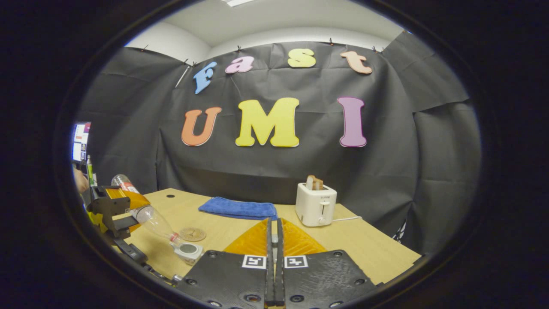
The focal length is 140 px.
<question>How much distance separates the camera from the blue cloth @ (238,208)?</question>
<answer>58.0 cm</answer>
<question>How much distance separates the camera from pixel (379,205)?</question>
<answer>52.2 cm</answer>
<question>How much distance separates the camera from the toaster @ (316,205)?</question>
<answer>42.8 cm</answer>
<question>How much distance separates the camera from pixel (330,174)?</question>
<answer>63.4 cm</answer>
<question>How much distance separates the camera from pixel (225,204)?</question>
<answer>60.8 cm</answer>
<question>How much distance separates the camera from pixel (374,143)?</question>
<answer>54.6 cm</answer>
